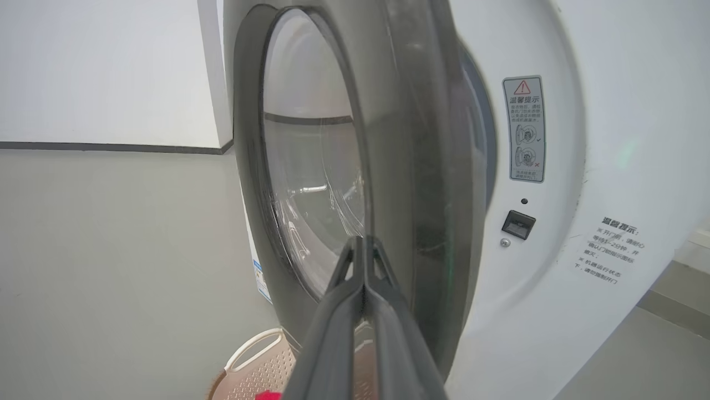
pixel (132, 239) vs pixel (84, 277), which is further away Answer: Pixel (132, 239).
Distance, pixel (84, 277) to pixel (204, 236)? Answer: Roughly 323 millimeters.
how far behind pixel (527, 96), depth-wise, is pixel (204, 236)? Answer: Roughly 725 millimeters.
Compare pixel (132, 251) with pixel (74, 337): which one is closer to the camera? Answer: Pixel (74, 337).
camera to pixel (255, 286) distance pls Answer: Roughly 759 millimeters.
Distance, pixel (255, 286) to pixel (74, 337)? Answer: Roughly 399 millimeters.
